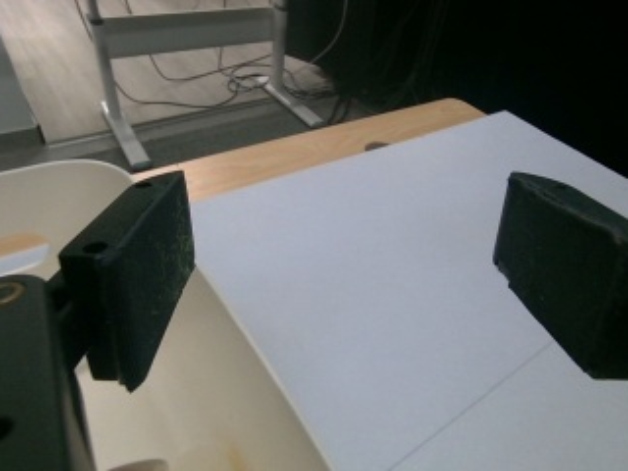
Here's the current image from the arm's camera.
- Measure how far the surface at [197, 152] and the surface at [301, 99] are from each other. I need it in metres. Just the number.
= 0.76
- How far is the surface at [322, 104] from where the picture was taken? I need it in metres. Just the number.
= 2.29
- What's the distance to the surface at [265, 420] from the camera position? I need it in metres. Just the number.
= 0.17
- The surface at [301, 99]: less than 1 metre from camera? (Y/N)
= N.
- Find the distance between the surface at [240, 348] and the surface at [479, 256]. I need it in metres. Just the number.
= 0.33
